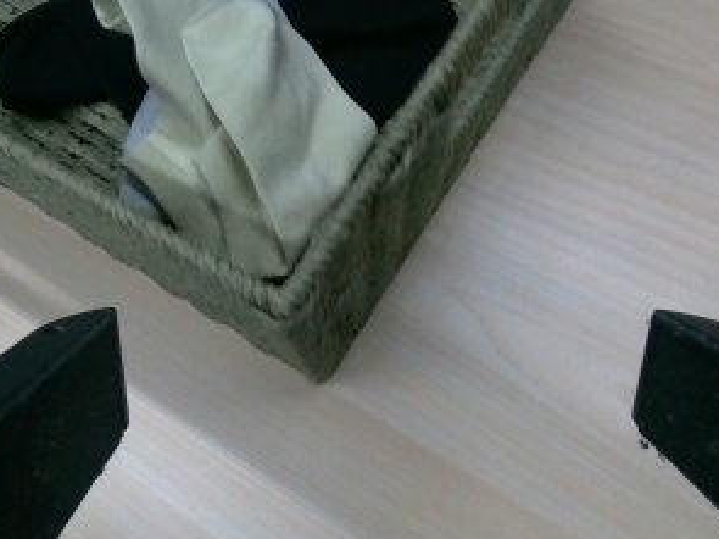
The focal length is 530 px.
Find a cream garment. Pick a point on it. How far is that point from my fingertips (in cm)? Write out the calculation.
Where the fingertips would meet: pixel (374, 323), depth ~ 11.2 cm
Cream garment: pixel (244, 159), depth ~ 22.4 cm
Ahead = object depth - fingertip depth = 22.4 - 11.2 = 11.2 cm
Right of the fingertips ~ -4.6 cm
Down from the fingertips ~ -6.3 cm
Distance = sqrt(ahead**2 + right**2 + down**2) = sqrt(11.2**2 + (-4.6)**2 + (-6.3)**2) = 13.6 cm
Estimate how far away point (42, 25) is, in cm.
29.9
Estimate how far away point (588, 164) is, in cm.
26.0
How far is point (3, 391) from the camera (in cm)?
6.3
